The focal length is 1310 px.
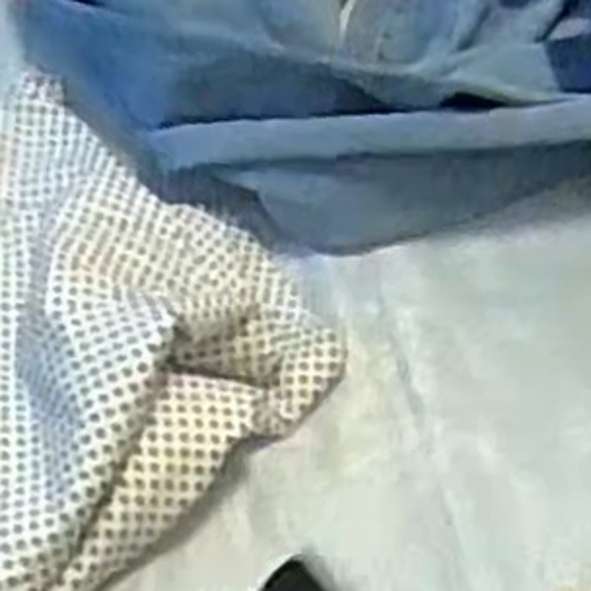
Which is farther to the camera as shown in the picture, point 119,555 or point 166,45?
point 166,45

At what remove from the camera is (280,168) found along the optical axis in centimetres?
64.6

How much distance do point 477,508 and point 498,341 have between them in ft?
0.319

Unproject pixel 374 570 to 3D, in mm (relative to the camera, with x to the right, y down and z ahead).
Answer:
(34, 118, 559)

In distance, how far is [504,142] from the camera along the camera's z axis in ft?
2.077

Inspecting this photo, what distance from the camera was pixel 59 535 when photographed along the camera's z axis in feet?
1.717

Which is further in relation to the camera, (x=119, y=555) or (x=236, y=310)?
(x=236, y=310)

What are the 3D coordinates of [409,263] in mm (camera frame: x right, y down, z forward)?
(59, -16, 674)

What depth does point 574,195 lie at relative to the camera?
68.3 centimetres

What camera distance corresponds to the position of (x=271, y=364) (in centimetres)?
60.5

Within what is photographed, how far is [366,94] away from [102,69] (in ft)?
0.465

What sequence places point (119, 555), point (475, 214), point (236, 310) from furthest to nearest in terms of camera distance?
1. point (475, 214)
2. point (236, 310)
3. point (119, 555)

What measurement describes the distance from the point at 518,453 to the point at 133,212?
217mm

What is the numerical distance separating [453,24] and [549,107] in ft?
0.435

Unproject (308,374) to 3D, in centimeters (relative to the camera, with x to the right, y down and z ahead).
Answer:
(0.6, 3.7, 61.0)

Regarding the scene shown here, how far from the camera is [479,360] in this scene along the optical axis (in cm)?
63.6

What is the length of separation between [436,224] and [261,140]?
103 millimetres

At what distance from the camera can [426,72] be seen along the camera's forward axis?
27.28 inches

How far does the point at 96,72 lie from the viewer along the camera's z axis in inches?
27.69

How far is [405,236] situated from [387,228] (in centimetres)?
1.3

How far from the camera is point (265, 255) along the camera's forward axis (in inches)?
25.99

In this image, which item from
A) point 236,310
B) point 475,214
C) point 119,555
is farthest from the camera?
point 475,214

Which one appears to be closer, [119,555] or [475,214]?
[119,555]
